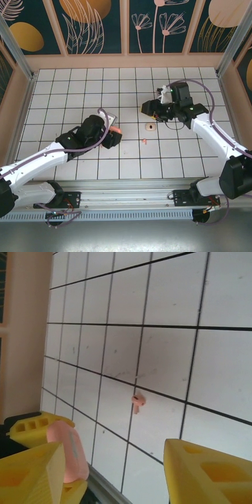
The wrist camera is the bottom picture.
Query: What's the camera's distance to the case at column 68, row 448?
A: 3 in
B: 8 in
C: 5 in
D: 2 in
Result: B: 8 in
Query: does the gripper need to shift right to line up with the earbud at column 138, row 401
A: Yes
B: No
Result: A: Yes
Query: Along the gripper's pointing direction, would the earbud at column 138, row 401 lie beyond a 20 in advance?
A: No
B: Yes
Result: A: No
